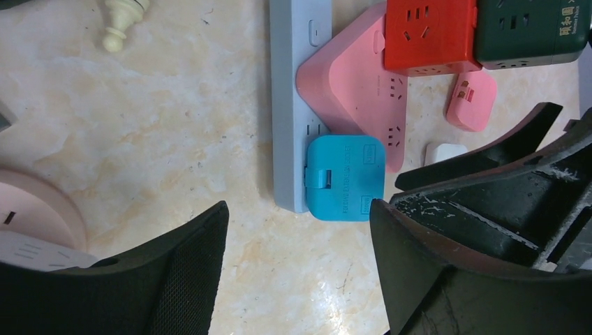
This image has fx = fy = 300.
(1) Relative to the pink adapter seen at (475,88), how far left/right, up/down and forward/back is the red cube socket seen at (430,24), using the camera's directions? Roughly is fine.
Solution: 105 mm to the left, then 12 mm up, then 125 mm back
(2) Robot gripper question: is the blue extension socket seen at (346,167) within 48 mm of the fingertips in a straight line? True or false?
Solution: false
